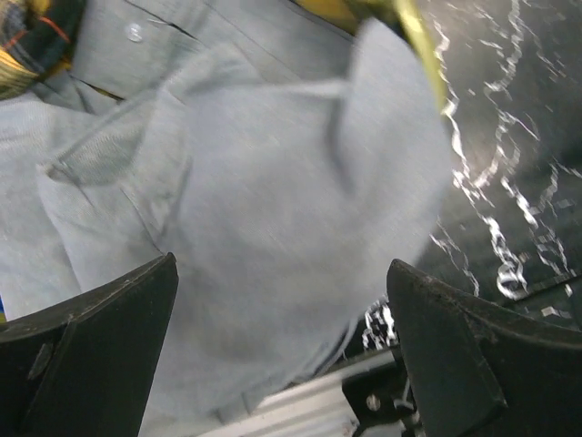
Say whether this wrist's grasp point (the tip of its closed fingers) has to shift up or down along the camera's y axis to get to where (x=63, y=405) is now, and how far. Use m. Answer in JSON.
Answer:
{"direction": "down", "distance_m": 0.020}

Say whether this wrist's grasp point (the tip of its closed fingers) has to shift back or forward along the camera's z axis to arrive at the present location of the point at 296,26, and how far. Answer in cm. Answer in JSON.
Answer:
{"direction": "forward", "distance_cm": 7.7}

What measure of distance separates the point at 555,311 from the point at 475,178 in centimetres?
16.8

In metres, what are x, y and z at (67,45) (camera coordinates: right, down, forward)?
(-0.139, -0.113, 0.226)

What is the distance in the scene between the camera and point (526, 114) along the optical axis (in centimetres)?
31.9

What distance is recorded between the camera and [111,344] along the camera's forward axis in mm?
94

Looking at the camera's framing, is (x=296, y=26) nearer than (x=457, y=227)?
Yes

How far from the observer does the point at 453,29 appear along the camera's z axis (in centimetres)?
30.9

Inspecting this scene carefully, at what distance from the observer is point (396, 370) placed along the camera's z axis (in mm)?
397

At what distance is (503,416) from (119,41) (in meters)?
0.275

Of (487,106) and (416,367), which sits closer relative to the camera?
(416,367)

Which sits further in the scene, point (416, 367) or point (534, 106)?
point (534, 106)

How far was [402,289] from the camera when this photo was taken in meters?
0.128

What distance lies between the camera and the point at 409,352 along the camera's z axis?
4.74 inches

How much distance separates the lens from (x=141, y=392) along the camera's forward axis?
0.373 feet

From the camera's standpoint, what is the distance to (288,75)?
0.233m

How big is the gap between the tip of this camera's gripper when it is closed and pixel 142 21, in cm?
19.2

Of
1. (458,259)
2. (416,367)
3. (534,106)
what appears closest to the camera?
(416,367)

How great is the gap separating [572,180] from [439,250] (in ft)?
0.441

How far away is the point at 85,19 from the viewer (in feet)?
0.724

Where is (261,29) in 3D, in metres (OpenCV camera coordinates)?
(-0.015, -0.124, 0.229)

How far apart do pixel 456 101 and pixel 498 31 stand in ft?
0.213

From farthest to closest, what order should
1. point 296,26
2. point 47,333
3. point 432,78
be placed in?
point 296,26
point 432,78
point 47,333

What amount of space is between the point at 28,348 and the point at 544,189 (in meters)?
0.401

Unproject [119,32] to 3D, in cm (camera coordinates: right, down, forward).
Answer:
(-10.8, -12.4, 23.1)

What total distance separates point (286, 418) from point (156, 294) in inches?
14.82

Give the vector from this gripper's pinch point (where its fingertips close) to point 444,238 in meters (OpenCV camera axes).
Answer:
(0.162, -0.002, 0.206)
